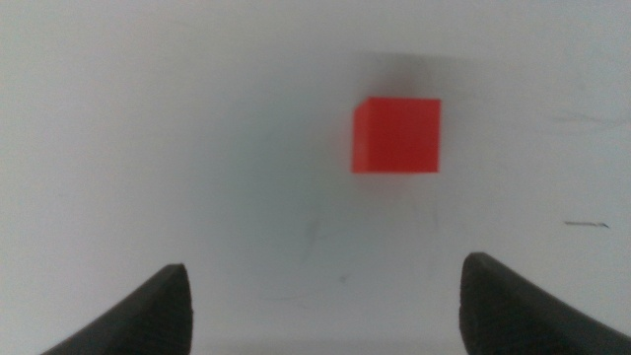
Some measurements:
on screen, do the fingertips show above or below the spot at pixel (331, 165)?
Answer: below
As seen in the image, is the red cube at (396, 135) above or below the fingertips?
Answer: above
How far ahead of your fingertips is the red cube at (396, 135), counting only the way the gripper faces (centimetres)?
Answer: 16.5 centimetres
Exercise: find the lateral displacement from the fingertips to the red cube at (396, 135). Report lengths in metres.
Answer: right: 0.046 metres
